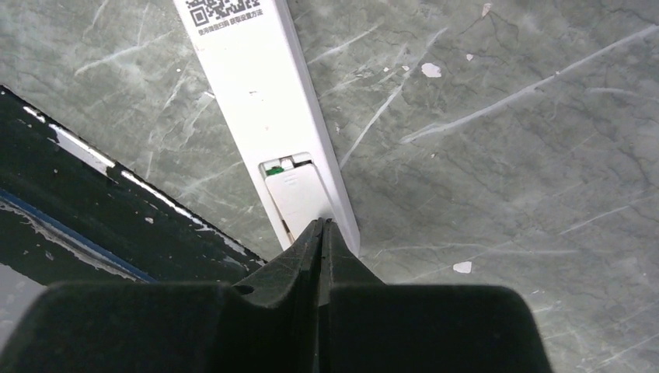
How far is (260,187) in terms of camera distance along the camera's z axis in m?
0.149

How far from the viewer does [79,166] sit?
17.8cm

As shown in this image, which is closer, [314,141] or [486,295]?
[486,295]

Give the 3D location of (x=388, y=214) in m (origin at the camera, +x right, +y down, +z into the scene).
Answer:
(0.027, 0.015, 0.172)

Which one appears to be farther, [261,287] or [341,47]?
[341,47]

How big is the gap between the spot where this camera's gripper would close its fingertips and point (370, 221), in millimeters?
35

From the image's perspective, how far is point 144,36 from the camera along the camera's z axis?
144 mm

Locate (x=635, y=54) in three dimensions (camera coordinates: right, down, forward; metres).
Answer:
(0.115, -0.050, 0.128)

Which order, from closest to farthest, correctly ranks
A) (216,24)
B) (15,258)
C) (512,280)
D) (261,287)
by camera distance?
(261,287), (216,24), (512,280), (15,258)

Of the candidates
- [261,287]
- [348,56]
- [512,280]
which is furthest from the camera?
[512,280]

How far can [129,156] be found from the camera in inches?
6.80

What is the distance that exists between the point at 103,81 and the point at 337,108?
0.110 meters

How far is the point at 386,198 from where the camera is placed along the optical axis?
0.168 m

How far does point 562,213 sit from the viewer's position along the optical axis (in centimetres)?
16.2

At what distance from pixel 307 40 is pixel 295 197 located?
6.6 cm

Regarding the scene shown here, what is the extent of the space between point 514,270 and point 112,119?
221 mm

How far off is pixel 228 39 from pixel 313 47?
0.035m

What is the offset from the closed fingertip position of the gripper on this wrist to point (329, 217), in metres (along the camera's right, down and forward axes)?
(0.003, -0.004, 0.001)

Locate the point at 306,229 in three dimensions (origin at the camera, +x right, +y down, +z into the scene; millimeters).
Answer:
(-11, 17, 128)

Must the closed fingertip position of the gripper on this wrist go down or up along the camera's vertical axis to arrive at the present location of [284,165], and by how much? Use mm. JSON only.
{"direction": "up", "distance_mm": 27}

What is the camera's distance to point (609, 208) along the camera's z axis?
0.158 meters

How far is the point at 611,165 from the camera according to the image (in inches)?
5.85

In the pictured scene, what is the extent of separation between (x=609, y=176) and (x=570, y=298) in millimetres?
75

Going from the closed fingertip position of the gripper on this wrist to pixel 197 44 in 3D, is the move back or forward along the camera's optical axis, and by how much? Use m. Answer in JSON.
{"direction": "back", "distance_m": 0.027}

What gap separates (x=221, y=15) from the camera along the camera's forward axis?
11.7cm

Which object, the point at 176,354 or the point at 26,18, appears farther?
the point at 26,18

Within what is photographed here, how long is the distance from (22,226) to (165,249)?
8.3 cm
